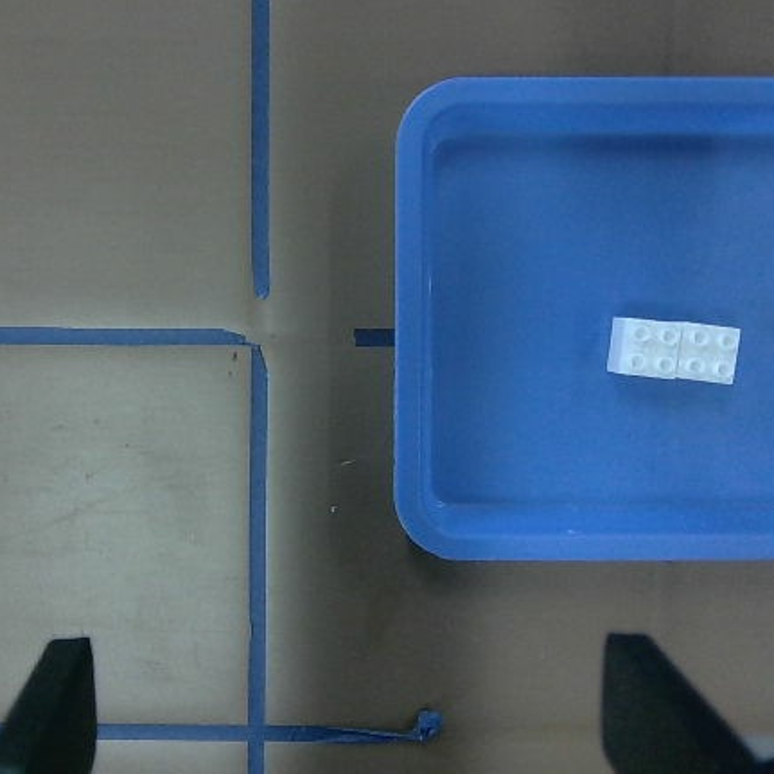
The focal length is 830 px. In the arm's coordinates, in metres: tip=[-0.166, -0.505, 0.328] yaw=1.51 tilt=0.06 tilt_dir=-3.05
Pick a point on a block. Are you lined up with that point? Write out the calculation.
Block: at (708, 347)
Going straight down, the gripper lands at: (315, 416)
Gap right in the picture ≈ 0.221 m
Gap up in the picture ≈ 0.040 m
Picture right, in the arm's axes = (cos(yaw), sin(yaw)) = (cos(1.51), sin(1.51)) = (0.061, 0.998)
Picture up, in the arm's axes = (-sin(yaw), cos(yaw)) = (-0.998, 0.061)
Move = gap right × picture right + gap up × picture up = 0.221 × (0.061, 0.998) + 0.040 × (-0.998, 0.061) = (-0.026, 0.223) m
Goal = tip + move = (-0.166, -0.505) + (-0.026, 0.223) = (-0.192, -0.282) m
Length of the move = √((-0.026)² + 0.223²) = 0.225 m
Lined up (within 0.02 m)? 0.225 ≥ 0.02, so no
